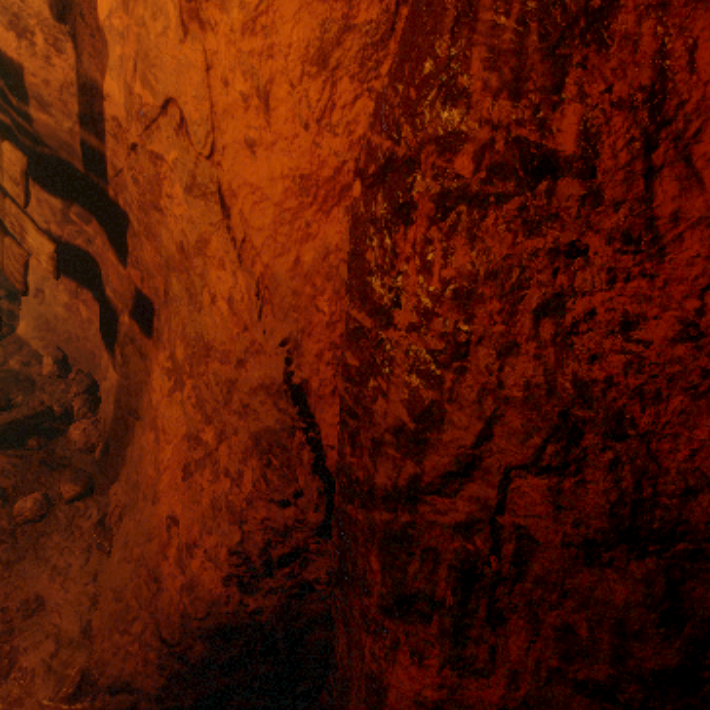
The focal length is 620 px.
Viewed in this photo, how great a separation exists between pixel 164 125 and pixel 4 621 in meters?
2.61

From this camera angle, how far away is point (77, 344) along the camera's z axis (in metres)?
4.77

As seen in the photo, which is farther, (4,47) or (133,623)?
(4,47)

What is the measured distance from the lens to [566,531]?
1.48m

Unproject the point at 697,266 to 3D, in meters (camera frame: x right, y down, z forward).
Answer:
(0.63, -0.16, 1.17)

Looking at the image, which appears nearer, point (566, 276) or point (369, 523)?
point (566, 276)

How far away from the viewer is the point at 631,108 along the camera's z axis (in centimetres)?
115

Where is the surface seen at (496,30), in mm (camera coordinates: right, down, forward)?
(294, -680, 1313)

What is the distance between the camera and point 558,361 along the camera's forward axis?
1.41 m

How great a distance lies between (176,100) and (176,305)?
0.96 m

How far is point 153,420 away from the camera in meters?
3.27

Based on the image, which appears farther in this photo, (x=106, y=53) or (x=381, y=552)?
(x=106, y=53)

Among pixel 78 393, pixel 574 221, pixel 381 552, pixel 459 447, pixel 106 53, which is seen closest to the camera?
pixel 574 221

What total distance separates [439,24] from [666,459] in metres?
1.09

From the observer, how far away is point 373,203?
1.69 m

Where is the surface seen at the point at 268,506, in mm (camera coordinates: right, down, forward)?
(-325, 560, 2308)

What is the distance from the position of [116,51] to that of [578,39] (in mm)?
2413

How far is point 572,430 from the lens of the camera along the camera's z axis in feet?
4.67

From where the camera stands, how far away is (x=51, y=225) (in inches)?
168

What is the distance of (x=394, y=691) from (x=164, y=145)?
2.27m

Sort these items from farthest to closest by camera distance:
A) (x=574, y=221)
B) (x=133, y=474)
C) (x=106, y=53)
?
1. (x=133, y=474)
2. (x=106, y=53)
3. (x=574, y=221)

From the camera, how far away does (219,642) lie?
2.56 meters

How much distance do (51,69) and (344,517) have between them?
3009 mm
